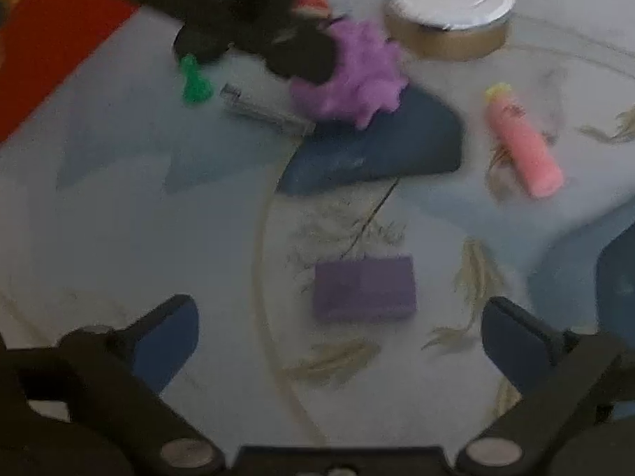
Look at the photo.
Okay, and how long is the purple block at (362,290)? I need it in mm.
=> 38
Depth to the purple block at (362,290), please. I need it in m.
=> 0.189
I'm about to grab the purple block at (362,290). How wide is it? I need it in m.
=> 0.024
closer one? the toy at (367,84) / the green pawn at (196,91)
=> toy
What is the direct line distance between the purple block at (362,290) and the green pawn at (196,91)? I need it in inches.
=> 5.8
